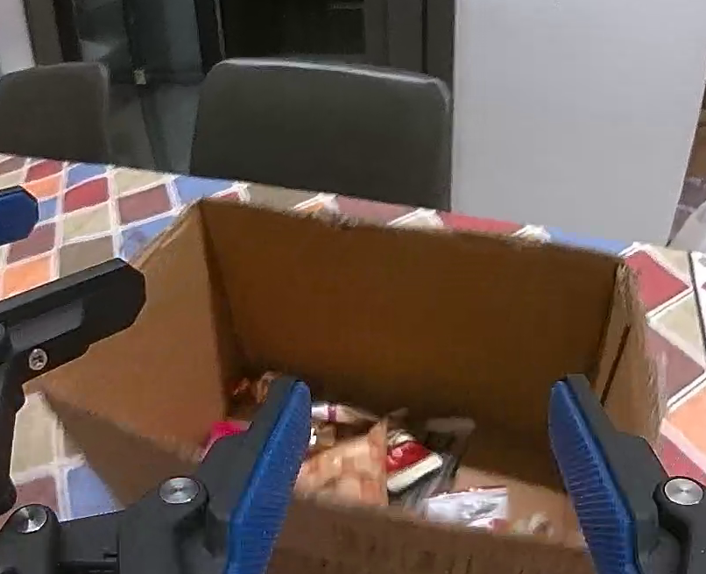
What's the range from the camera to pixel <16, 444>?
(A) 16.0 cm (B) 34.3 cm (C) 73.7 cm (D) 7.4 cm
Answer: B
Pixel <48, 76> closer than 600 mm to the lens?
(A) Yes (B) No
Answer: B
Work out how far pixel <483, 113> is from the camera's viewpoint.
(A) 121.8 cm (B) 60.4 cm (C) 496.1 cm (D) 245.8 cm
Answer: A
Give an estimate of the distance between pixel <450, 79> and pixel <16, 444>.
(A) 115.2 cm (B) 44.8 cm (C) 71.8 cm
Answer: A
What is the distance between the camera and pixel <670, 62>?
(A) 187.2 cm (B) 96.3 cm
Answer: B
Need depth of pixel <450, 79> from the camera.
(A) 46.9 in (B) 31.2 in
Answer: A
